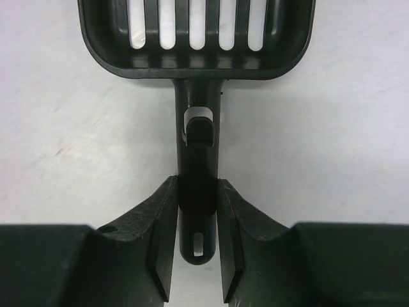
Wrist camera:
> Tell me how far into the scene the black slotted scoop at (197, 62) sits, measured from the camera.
About 12.4 centimetres.
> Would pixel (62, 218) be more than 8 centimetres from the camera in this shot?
Yes.
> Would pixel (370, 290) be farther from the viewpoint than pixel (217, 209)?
No.
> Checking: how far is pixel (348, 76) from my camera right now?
About 14.4 centimetres.
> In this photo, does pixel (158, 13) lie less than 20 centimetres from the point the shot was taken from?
Yes.
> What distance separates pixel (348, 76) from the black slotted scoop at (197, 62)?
About 8.9 centimetres.
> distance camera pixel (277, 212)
About 16.3 centimetres.
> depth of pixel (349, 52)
About 14.0 centimetres.
